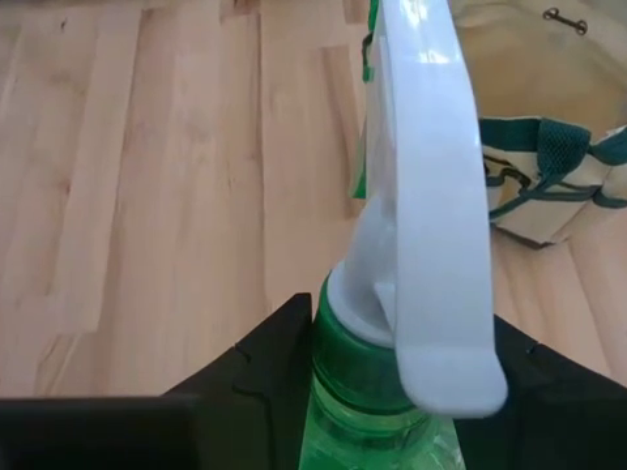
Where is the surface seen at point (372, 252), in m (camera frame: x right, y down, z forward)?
(0.011, 0.003, 0.076)

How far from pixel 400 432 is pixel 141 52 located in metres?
0.496

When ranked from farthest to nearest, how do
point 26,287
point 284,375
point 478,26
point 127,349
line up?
point 26,287
point 127,349
point 478,26
point 284,375

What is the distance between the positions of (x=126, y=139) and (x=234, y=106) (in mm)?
111

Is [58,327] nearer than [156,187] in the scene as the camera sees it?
Yes

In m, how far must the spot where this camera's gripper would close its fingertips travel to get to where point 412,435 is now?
0.031

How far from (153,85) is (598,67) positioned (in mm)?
405

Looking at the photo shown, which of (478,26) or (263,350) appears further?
(478,26)

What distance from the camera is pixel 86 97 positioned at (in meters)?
0.452

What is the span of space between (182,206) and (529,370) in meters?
0.363

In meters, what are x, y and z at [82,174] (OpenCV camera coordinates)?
(-0.220, -0.058, 0.414)

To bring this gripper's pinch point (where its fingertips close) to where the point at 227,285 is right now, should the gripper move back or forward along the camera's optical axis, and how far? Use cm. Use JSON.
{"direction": "forward", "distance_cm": 24.9}

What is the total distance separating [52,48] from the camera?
19.06 inches

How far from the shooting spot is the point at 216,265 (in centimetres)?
36.5

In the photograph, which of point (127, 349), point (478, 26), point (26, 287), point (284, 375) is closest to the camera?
point (284, 375)

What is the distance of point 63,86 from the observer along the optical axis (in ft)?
1.513

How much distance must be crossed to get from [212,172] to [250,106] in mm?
82

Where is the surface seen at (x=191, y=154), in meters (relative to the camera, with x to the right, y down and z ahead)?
(-0.117, -0.077, 0.412)

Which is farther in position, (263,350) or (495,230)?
(495,230)

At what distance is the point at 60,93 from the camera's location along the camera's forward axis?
45.7 centimetres

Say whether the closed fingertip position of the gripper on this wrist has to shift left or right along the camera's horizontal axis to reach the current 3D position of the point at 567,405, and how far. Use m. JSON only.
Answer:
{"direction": "right", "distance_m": 0.018}

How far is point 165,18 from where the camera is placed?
0.488 m

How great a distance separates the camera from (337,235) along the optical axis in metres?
0.365

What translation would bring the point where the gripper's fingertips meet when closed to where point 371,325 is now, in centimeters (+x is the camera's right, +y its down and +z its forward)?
(-0.5, -0.2, -2.9)

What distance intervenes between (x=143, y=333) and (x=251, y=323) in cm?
8.9

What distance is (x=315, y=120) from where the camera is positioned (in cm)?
41.4

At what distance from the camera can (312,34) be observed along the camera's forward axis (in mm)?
459
